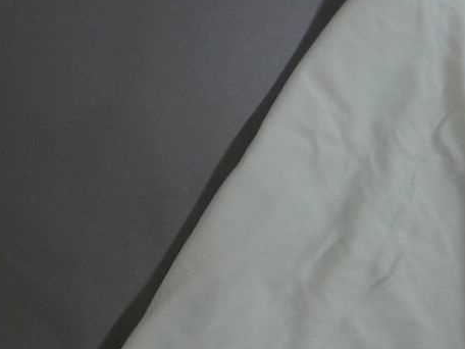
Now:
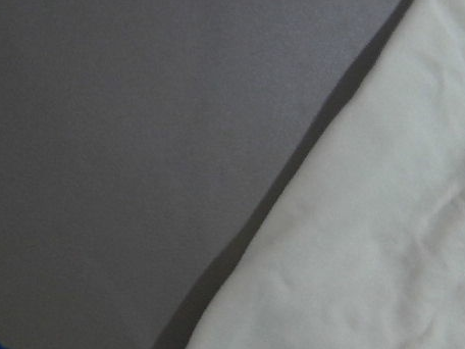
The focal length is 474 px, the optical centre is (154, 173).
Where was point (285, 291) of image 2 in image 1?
[183, 338]
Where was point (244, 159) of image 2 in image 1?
[141, 226]
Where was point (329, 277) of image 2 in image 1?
[224, 322]
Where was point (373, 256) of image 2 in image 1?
[263, 301]
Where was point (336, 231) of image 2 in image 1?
[227, 281]
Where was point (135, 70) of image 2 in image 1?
[38, 157]
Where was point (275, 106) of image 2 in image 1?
[168, 178]
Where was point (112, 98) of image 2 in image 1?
[19, 182]
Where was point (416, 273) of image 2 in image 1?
[303, 313]
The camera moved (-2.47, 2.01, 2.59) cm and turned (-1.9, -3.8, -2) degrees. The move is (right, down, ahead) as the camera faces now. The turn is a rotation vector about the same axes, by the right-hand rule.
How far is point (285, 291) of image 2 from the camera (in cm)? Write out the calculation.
Same point in image 1: (183, 338)
Lens distortion: small
With the camera's turn undone = (183, 338) rotated by (1.9, 3.8, 2) degrees = (209, 323)
Parallax in x = 209 - 285 = -76 px
Pixels from centre = 209 - 154 = 55 px
Depth = (focal length * move right - pixels from centre * move ahead) / parallax = (474 * (-2.47) - 55 * 2.59) / (-76) = (-1170.78 - 142.45) / (-76) = -1313.23 / (-76) = 17.3 cm
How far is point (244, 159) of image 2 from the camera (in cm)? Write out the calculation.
Same point in image 1: (141, 226)
Lens distortion: small
With the camera's turn undone = (141, 226) rotated by (1.9, 3.8, 2) degrees = (171, 210)
Parallax in x = 171 - 244 = -73 px
Pixels from centre = 171 - 154 = 17 px
Depth = (focal length * move right - pixels from centre * move ahead) / parallax = (474 * (-2.47) - 17 * 2.59) / (-73) = (-1170.78 - 44.03) / (-73) = -1214.81 / (-73) = 16.6 cm
